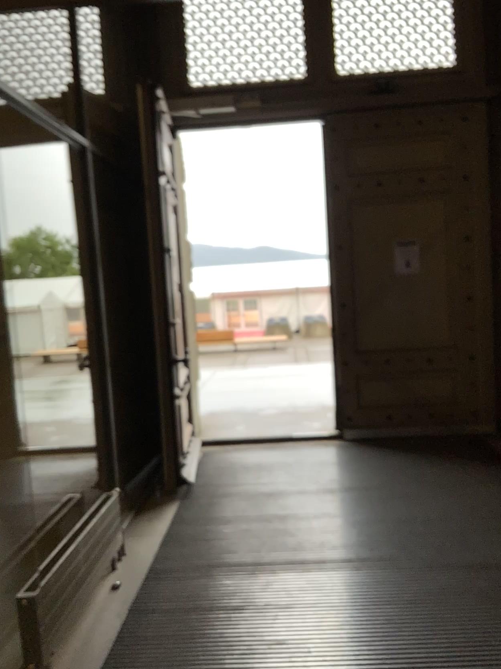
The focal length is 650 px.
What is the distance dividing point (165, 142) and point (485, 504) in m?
3.16

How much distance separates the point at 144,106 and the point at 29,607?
10.6 ft

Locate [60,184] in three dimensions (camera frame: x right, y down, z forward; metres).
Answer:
(-1.33, -1.05, 4.58)

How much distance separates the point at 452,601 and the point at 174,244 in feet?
9.33

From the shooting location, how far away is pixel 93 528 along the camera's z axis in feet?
10.1

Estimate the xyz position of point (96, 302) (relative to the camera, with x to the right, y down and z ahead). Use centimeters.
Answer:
(-103, -22, 438)

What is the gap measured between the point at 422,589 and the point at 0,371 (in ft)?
10.2

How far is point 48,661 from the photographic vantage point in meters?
2.52

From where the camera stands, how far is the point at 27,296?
14.9ft

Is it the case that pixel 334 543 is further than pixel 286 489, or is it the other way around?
pixel 286 489

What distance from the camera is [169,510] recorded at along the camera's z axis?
13.9ft

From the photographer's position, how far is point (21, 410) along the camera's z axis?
462 cm

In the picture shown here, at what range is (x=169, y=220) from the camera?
4.49 metres

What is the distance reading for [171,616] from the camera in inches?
115

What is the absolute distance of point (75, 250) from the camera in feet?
15.2

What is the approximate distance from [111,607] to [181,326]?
2142mm

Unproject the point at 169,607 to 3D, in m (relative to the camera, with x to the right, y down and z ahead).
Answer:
(-0.38, 1.25, 2.99)

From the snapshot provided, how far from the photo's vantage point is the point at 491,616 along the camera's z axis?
275 centimetres

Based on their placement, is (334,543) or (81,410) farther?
(81,410)

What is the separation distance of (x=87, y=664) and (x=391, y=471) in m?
2.81
